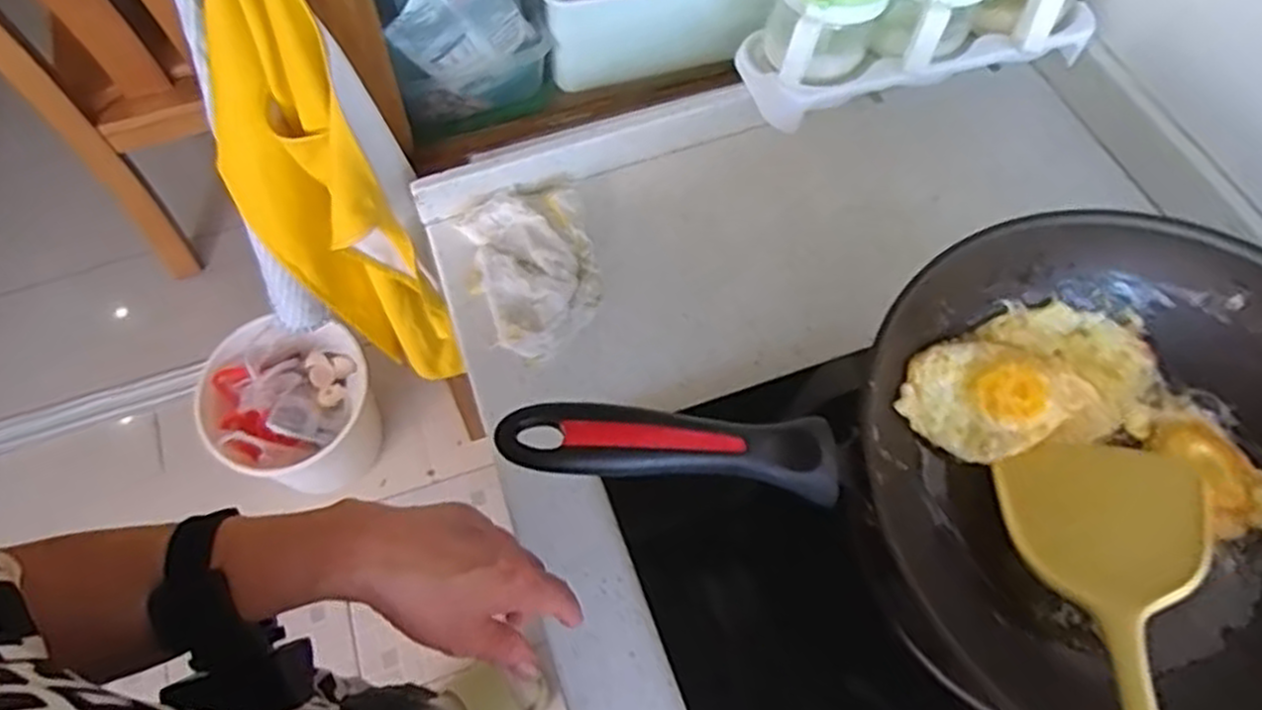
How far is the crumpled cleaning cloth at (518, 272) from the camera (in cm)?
63.9
